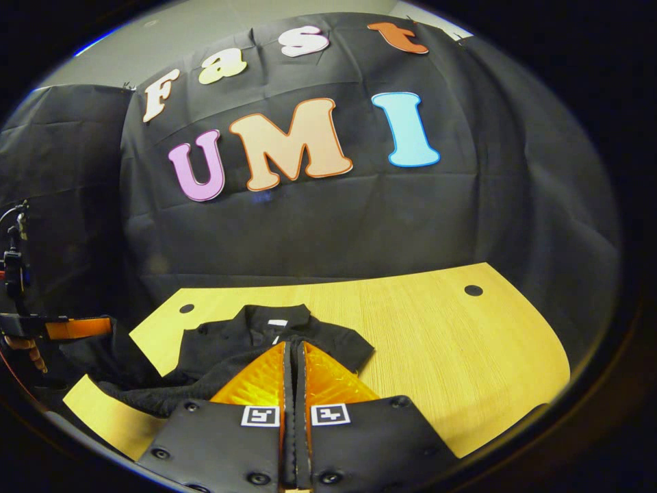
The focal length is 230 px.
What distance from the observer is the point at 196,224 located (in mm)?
815

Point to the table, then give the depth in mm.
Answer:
(436, 342), 373 mm

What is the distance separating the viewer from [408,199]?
2.116ft

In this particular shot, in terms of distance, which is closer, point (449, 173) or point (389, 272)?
point (449, 173)

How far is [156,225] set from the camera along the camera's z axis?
33.63 inches

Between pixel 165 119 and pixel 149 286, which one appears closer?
pixel 165 119

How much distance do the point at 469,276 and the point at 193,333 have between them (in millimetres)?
794

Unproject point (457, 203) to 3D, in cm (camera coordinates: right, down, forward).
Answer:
(40.5, -15.7, 61.0)

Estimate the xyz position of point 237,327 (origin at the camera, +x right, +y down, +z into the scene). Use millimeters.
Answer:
(-203, 209, 454)

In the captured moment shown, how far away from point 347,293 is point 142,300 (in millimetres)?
1228

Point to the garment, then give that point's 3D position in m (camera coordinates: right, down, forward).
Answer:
[265, 342], at (-0.123, 0.223, 0.411)

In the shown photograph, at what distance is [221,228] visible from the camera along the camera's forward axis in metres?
0.801

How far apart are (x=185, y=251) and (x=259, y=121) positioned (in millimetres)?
702

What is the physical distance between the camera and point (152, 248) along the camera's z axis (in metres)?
0.905

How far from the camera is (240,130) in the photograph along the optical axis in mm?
637

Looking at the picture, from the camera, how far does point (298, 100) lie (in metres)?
0.580

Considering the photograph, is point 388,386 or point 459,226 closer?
point 388,386

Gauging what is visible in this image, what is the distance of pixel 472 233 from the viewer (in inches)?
24.61

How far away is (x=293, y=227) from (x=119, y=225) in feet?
3.417
